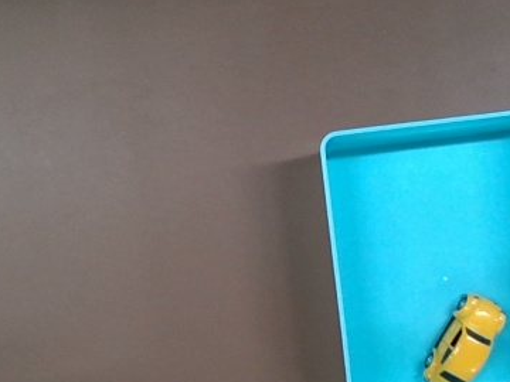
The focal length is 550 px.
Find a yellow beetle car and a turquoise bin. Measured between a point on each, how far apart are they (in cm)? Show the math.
Yellow beetle car: at (461, 352), depth ≈ 55.4 cm
Turquoise bin: at (486, 204), depth ≈ 57.9 cm
Gap across the image ≈ 15.6 cm
Depth gap = 57.9 − 55.4 = 2.5 cm
Straight-line distance = √(gap across the image² + depth gap²) = √(15.6² + 2.5²) = 15.8 cm
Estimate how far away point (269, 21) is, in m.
0.559
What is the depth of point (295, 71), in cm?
56.4
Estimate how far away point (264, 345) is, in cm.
58.6
